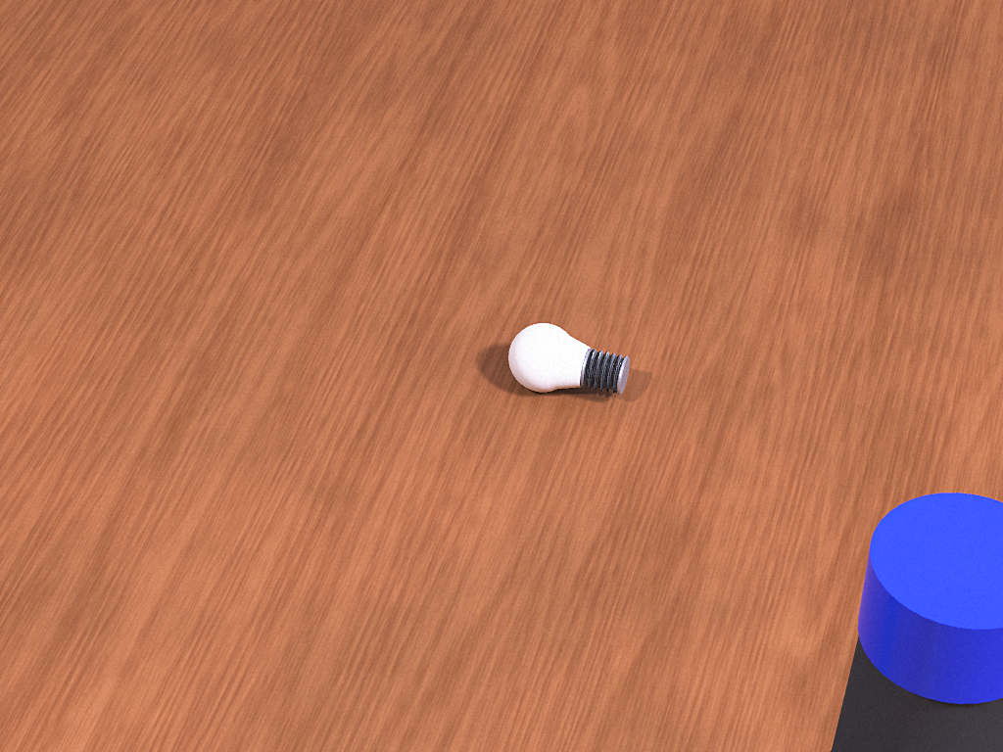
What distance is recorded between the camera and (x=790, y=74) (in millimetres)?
922

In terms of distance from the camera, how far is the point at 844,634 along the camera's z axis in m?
0.727

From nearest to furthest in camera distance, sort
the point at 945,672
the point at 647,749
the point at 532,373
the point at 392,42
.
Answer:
the point at 945,672
the point at 647,749
the point at 532,373
the point at 392,42

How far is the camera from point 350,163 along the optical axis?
0.878 m

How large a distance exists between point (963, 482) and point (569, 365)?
118 mm

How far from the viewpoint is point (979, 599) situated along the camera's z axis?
41.7 centimetres

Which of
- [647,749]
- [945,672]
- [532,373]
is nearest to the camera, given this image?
[945,672]

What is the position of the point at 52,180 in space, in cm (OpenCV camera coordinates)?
(-14.4, -6.3, 86.7)

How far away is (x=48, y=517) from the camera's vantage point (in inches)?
29.62

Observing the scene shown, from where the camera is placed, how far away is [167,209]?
2.814 ft

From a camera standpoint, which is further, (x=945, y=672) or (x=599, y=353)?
(x=599, y=353)

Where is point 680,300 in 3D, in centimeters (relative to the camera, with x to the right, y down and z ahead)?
(5.5, -2.3, 83.1)

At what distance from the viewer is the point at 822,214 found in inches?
34.04

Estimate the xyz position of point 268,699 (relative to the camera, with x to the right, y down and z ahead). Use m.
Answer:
(-0.061, 0.084, 0.704)

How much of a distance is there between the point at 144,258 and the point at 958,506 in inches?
17.71

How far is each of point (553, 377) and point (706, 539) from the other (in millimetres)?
70

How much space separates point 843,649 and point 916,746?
0.292 m

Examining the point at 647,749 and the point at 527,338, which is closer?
the point at 647,749

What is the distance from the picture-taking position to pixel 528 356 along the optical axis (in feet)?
2.573

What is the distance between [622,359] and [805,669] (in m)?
0.117

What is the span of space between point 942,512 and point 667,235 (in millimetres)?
429

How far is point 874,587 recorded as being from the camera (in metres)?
0.422
